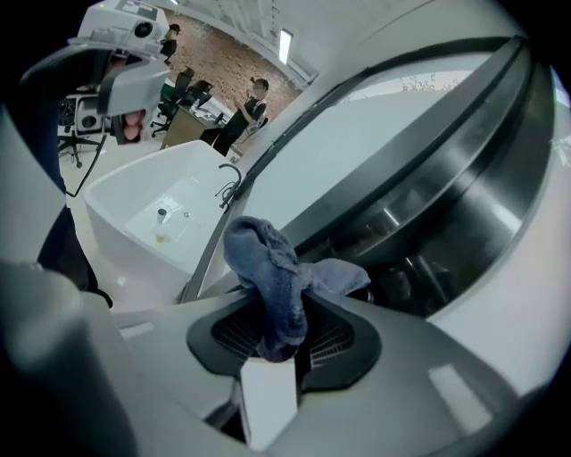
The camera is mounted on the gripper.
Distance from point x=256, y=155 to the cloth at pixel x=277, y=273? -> about 2532mm
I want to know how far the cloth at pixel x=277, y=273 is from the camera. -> about 89mm
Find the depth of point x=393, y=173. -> about 122mm
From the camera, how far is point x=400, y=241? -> about 110mm
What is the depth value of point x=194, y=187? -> about 1363mm
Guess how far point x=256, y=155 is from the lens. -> about 2212mm
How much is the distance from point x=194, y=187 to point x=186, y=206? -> about 323mm
